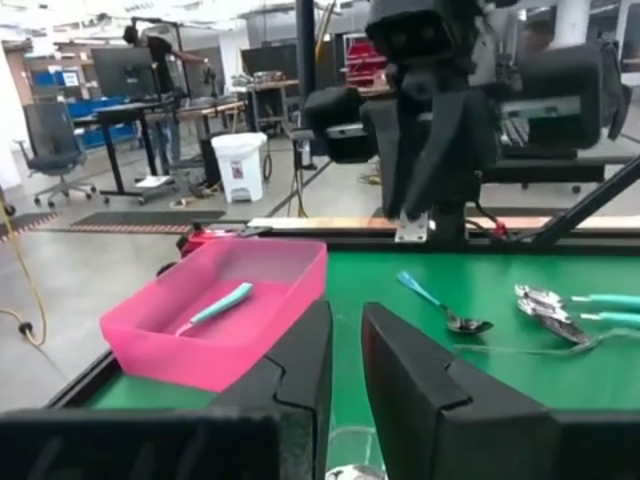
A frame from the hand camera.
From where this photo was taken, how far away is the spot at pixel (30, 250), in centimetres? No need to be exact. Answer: 334 centimetres
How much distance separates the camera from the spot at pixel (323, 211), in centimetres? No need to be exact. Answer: 354 centimetres
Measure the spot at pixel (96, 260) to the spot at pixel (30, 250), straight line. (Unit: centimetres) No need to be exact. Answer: 77 centimetres
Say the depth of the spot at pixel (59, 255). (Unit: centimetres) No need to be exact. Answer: 317 centimetres
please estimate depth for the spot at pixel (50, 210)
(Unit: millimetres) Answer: 4355 millimetres
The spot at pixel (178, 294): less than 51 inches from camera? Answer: yes
